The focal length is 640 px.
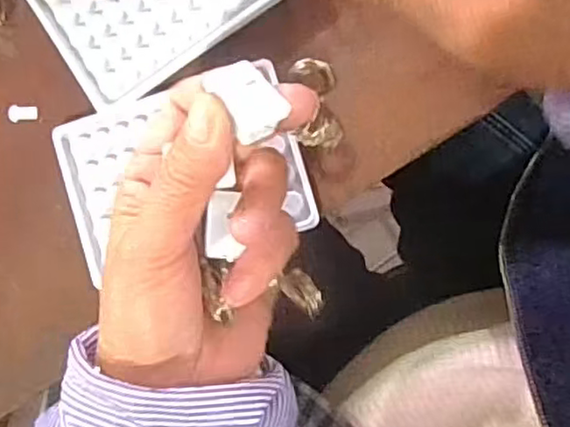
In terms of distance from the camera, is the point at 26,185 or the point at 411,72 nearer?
the point at 411,72

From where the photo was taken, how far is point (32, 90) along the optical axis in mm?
368

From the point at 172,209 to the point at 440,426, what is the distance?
0.614 ft

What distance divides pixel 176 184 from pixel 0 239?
203mm

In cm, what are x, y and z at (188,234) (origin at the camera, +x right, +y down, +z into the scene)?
(-3.5, 0.7, 23.1)

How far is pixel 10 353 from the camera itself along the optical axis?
0.379 m

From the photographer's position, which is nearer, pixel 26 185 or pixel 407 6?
pixel 407 6

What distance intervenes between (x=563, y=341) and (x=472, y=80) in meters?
0.134

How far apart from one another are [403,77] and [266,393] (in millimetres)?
182

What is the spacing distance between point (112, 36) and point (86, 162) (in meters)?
0.072

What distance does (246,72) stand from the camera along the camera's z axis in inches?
8.88

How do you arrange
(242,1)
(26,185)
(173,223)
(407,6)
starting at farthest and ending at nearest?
(26,185) > (242,1) > (173,223) > (407,6)

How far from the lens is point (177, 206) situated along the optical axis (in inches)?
8.85

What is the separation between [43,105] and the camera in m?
0.368

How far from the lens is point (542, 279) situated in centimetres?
34.1

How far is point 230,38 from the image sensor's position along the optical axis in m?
0.347

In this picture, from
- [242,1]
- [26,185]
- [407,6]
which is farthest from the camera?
[26,185]

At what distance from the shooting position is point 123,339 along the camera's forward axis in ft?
0.784

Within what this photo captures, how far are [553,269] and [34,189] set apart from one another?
293mm

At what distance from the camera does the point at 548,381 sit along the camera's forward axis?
28.4 centimetres

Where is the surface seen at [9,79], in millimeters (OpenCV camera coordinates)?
(-163, -80, 369)

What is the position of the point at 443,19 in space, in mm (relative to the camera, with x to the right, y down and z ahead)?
(49, -61, 199)

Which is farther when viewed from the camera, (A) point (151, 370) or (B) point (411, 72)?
(B) point (411, 72)
